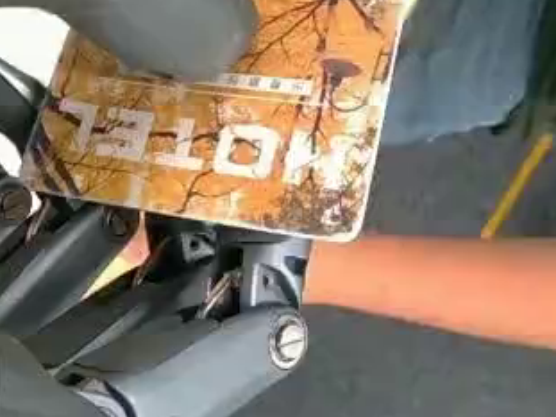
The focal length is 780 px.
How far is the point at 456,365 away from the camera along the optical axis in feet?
6.78

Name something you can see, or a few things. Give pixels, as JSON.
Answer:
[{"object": "card", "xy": [267, 4]}]

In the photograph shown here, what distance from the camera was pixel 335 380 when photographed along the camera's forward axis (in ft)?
5.98

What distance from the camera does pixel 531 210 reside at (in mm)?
1996

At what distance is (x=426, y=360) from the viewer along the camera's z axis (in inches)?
78.15

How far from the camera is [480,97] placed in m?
0.76
